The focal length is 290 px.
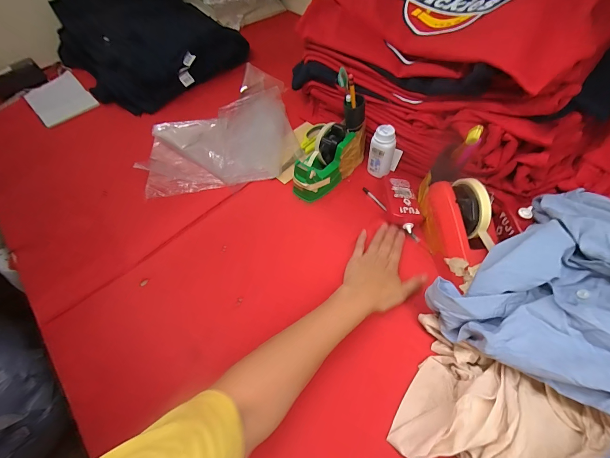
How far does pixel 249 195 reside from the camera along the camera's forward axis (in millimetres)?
577

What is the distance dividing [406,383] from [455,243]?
0.675 feet

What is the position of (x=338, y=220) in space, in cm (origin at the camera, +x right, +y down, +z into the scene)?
(6.4, -1.7, 56.0)

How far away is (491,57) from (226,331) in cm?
52.9

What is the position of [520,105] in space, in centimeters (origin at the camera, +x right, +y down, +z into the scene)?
(29.0, -16.6, 39.1)

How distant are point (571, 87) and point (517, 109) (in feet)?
0.195

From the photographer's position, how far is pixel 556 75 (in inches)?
13.62

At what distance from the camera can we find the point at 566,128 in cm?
39.8

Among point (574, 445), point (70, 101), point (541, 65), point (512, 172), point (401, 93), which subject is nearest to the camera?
point (574, 445)

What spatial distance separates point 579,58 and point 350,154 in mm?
328

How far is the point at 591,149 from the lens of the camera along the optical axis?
0.417 meters

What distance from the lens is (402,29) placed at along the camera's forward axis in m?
0.538

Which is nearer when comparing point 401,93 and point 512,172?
point 512,172

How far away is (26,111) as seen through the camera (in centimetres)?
74.5

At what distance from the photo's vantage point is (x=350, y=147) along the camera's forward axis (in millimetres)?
546

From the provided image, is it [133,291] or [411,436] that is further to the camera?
[133,291]

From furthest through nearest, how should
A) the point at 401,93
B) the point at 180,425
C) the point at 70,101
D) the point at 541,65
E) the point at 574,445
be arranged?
the point at 70,101, the point at 401,93, the point at 541,65, the point at 574,445, the point at 180,425

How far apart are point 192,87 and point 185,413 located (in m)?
0.795

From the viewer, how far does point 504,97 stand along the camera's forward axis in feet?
1.310

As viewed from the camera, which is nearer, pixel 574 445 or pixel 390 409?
pixel 574 445

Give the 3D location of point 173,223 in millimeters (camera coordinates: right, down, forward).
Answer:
(-250, -11, 550)

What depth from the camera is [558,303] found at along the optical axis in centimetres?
31.5

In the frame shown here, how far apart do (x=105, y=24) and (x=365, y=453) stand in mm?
1100
